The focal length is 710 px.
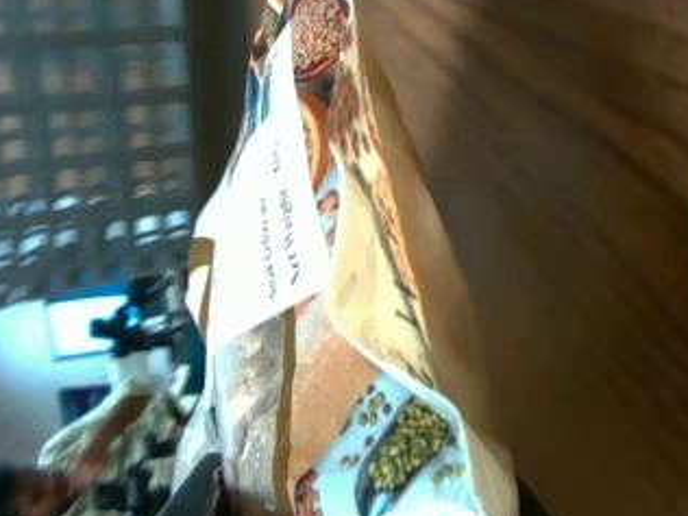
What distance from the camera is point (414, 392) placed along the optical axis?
2.74 inches

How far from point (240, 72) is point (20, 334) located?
302.9cm

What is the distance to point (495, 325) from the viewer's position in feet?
0.524

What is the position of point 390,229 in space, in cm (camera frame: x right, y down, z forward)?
(0.5, -0.3, 7.8)

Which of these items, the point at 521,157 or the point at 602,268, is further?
the point at 521,157

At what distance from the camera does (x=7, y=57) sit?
0.390 m

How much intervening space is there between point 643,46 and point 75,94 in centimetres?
37.5

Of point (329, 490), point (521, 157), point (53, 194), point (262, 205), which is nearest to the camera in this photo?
point (329, 490)

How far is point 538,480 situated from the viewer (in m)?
0.148

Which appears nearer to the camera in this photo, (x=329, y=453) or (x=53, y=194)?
(x=329, y=453)

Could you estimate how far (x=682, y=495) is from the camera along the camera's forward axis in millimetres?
106

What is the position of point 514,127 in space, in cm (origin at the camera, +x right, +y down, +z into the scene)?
(3.5, -2.7, 14.2)

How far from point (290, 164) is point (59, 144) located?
375 millimetres

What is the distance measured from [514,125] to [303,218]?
7.2 cm

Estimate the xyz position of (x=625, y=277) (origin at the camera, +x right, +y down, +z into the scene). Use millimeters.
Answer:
(46, 3, 113)

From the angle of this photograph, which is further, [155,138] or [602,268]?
[155,138]

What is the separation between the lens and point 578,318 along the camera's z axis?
12.8 cm

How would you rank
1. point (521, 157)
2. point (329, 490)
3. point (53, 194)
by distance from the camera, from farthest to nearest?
1. point (53, 194)
2. point (521, 157)
3. point (329, 490)

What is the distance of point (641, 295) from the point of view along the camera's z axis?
11.0 cm

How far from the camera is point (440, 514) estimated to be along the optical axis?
0.066 meters

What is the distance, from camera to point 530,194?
139mm

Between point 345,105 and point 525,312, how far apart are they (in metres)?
0.076

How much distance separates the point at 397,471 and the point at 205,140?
412 millimetres
